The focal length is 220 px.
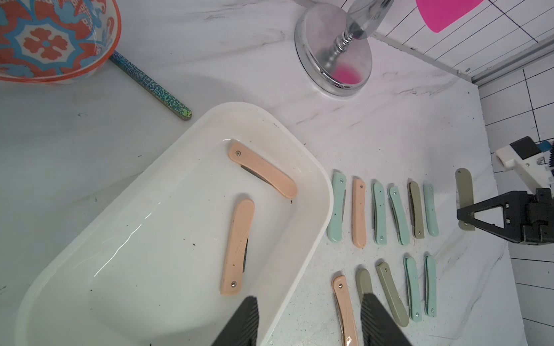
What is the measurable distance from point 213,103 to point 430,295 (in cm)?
46.5

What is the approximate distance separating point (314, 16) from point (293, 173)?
25.1cm

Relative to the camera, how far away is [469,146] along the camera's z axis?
0.539 meters

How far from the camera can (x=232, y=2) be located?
33.0 cm

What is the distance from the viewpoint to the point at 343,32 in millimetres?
355

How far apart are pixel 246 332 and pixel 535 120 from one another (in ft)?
2.788

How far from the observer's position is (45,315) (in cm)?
15.8

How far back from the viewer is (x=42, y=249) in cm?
20.6

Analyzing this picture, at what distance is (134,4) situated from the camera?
275 mm

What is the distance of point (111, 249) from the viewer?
8.54 inches

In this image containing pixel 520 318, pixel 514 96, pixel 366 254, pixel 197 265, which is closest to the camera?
pixel 197 265

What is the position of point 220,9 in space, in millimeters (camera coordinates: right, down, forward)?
(-74, -209, 320)

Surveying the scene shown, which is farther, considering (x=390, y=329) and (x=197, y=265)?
(x=197, y=265)

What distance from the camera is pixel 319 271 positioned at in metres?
0.303

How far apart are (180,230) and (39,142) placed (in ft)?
0.448

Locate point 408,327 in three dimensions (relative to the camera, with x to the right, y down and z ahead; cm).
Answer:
(22.0, 24.2, 35.0)

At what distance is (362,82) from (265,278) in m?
0.332

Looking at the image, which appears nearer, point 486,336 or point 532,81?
point 486,336

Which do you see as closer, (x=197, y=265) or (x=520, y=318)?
(x=197, y=265)

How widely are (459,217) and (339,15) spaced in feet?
1.254

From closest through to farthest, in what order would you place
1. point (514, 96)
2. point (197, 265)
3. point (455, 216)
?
point (197, 265) < point (455, 216) < point (514, 96)

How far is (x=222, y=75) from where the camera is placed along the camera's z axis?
301 millimetres

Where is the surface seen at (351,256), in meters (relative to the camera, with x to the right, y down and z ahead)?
(0.115, 0.119, 0.329)
